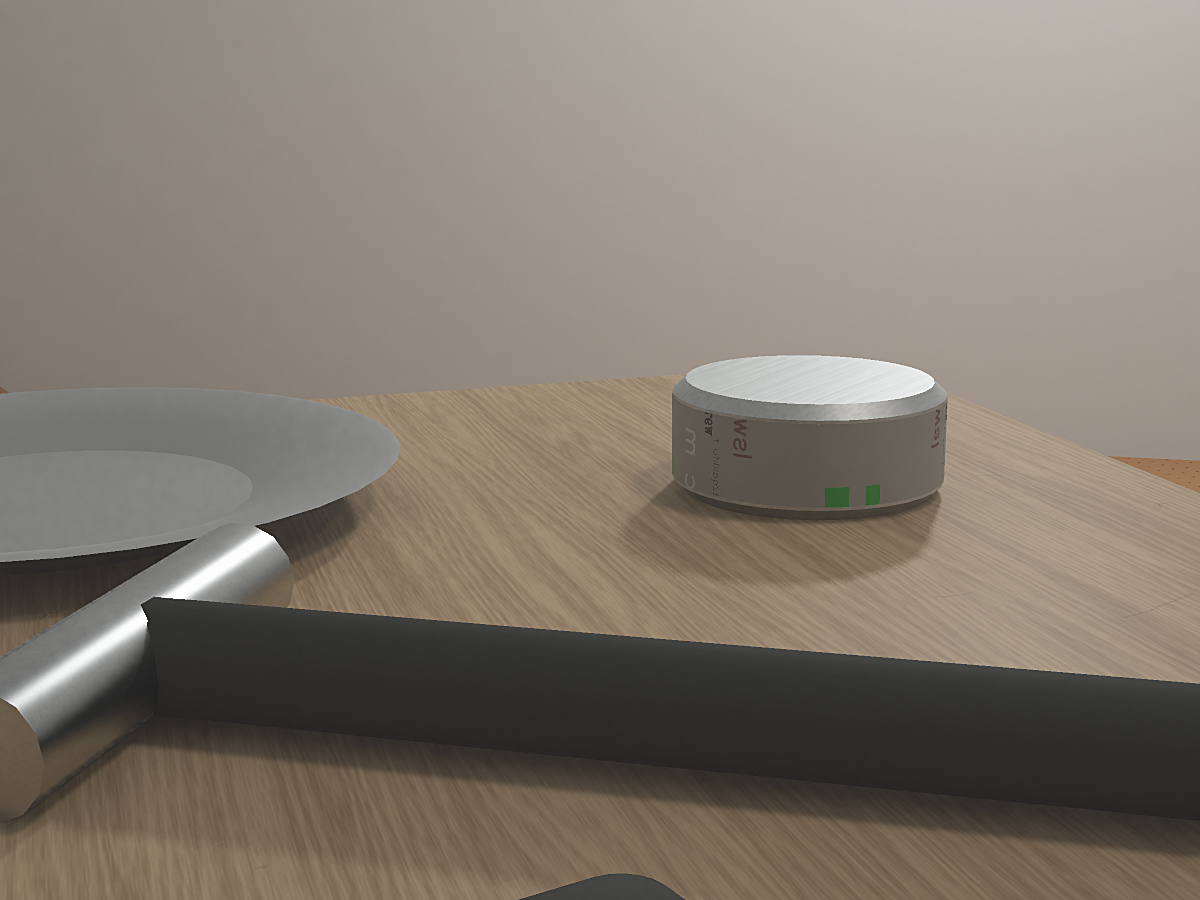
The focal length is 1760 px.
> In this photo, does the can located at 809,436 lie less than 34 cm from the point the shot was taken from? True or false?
False
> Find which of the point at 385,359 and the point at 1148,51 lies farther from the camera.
The point at 385,359
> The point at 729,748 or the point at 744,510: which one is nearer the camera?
The point at 729,748
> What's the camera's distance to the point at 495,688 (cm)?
Roughly 34 cm
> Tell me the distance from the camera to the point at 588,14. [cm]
Roughly 349 cm
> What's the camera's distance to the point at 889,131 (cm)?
Roughly 341 cm
